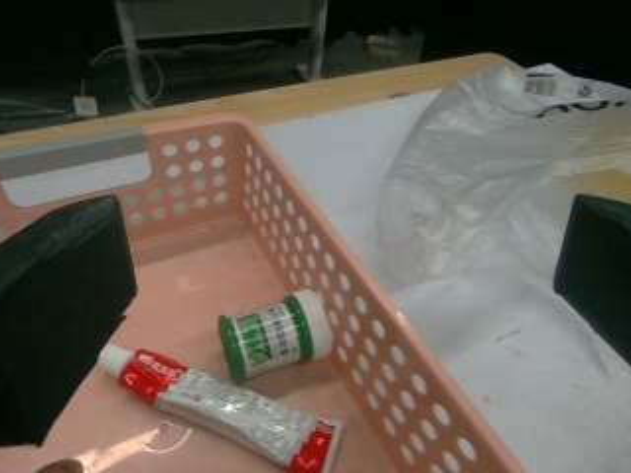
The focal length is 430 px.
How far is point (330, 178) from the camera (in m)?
0.380
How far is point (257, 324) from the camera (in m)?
0.225
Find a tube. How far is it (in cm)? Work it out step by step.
Position in the image: (290, 436)
Opposite edges: (104, 367), (335, 454)
Size in the image = sqrt((335 - 104)^2 + (454 - 367)^2) = 247 px
Actual size ≈ 12.9 cm
Depth = focal length * actual size / size in the image = 430 * 12.9 / 247 = 22.5 cm
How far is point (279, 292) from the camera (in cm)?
28.6
